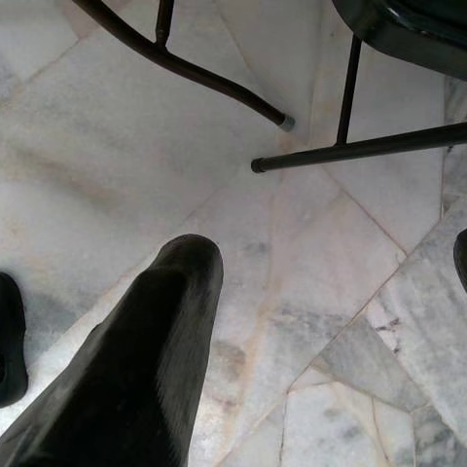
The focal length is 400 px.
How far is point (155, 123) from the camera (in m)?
0.62
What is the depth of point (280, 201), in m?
0.67
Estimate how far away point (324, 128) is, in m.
0.68
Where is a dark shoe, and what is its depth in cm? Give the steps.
Pixel: (3, 378)
Edges: (2, 273), (2, 407)
Size in the image = 407 − 273 = 134 px
Real size ≈ 18.9 cm
Depth = focal length × real size / size in the image = 400 × 18.9 / 134 = 56.4 cm
